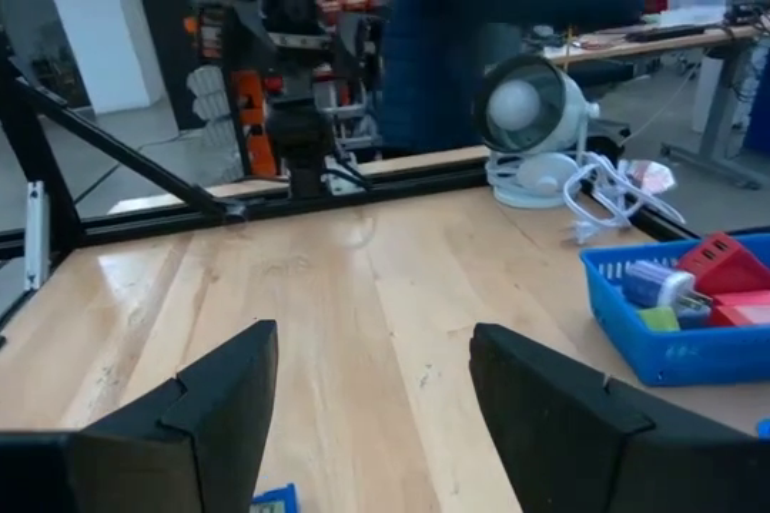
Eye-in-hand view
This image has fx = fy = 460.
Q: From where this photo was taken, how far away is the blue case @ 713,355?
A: Roughly 296 millimeters.
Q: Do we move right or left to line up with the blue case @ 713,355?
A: Right.
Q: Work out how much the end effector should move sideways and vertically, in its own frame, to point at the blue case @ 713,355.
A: 240 millimeters to the right, then 109 millimeters down.
